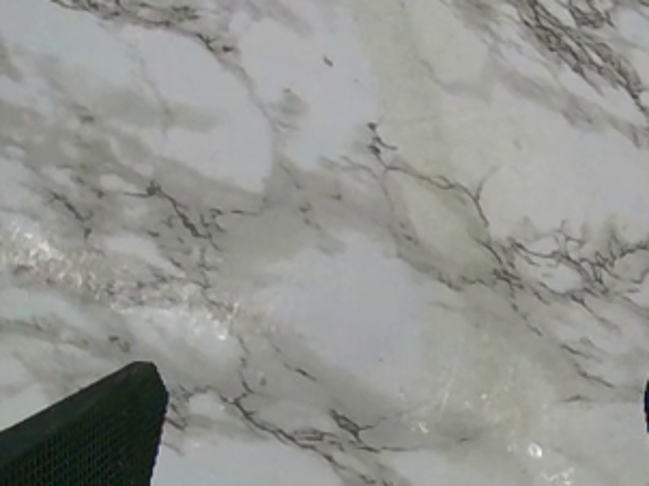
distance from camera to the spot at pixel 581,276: 36.0 cm.
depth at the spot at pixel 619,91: 38.5 cm.
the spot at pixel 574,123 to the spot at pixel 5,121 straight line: 23.6 cm.
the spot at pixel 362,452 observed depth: 32.6 cm.
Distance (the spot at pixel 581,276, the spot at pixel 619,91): 9.3 cm.
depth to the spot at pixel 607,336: 35.5 cm.
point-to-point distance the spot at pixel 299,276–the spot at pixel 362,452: 7.3 cm.
